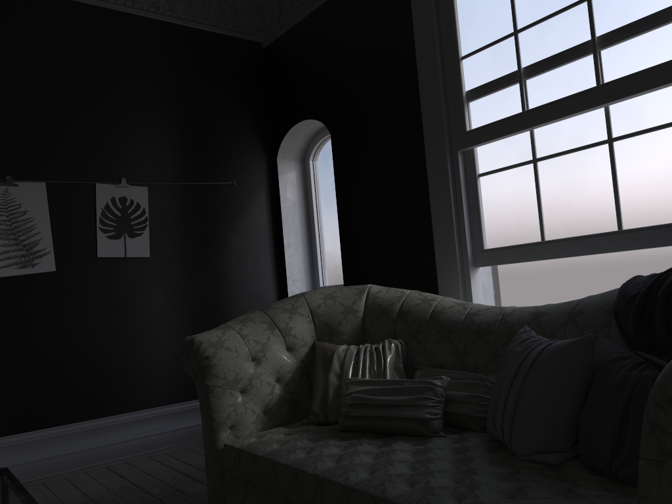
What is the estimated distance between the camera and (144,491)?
356 cm

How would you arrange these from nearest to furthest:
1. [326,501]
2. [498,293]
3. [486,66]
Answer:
1. [326,501]
2. [486,66]
3. [498,293]

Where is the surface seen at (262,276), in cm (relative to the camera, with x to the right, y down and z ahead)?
(-66, 12, 528)

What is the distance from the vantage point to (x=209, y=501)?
115 inches

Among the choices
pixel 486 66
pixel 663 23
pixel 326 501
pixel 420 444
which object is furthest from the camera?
pixel 486 66

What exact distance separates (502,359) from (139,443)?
3039 millimetres

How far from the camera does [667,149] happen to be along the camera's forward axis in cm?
268

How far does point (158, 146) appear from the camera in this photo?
4.80m

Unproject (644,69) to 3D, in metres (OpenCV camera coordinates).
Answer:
(1.42, -0.90, 2.68)

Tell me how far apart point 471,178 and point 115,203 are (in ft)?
8.92

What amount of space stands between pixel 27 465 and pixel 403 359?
2780mm

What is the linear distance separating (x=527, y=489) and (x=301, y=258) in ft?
12.6

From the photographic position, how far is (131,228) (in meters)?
4.58

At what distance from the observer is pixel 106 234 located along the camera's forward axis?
176 inches

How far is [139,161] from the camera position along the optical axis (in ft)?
15.4

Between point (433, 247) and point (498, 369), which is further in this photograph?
point (433, 247)

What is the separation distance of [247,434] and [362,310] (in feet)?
3.03

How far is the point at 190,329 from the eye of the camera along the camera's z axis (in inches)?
190

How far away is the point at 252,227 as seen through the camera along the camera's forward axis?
5269mm

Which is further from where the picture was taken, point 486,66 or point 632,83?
point 486,66

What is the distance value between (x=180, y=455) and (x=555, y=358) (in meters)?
3.17

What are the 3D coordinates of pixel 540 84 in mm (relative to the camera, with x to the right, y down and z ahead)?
(1098, -963, 3126)

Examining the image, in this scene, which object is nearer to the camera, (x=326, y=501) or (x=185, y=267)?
(x=326, y=501)
